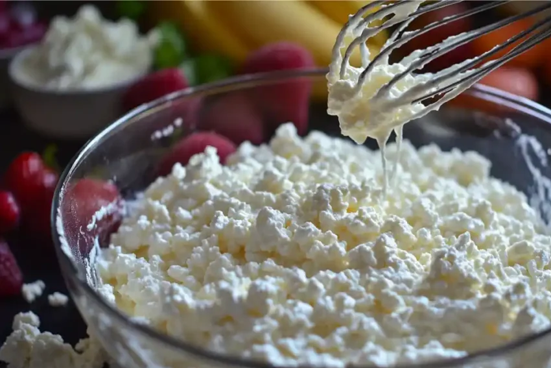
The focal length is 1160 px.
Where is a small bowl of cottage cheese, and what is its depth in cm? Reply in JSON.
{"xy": [79, 74], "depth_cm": 65.4}
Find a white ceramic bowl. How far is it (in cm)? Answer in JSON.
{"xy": [65, 105], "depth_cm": 64.6}
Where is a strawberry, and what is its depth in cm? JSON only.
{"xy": [286, 90], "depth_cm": 58.8}
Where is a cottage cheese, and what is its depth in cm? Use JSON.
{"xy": [339, 257], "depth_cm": 47.8}
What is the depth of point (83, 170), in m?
0.528
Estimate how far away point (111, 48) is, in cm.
67.0
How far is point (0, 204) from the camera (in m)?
0.571
